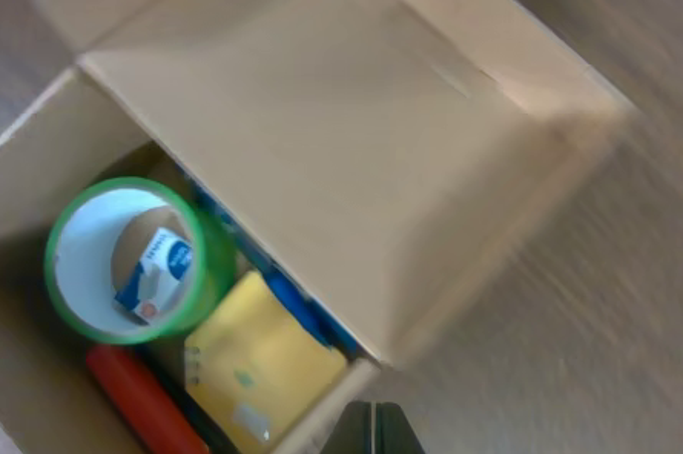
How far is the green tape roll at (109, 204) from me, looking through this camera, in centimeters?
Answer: 28.0
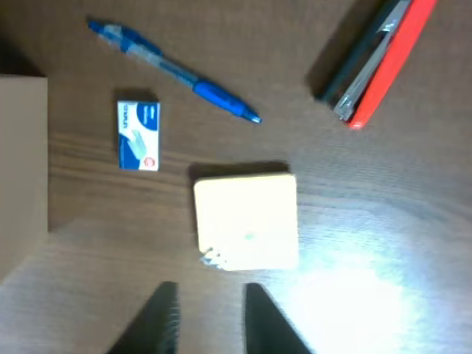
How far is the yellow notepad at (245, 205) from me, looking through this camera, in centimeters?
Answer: 28.8
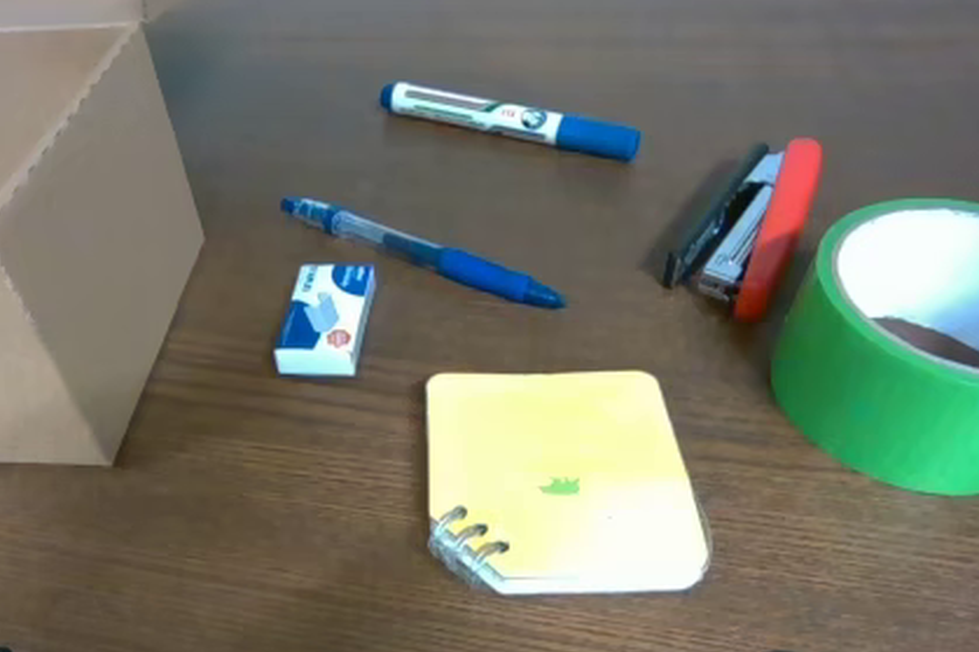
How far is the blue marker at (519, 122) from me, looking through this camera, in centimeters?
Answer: 38.4
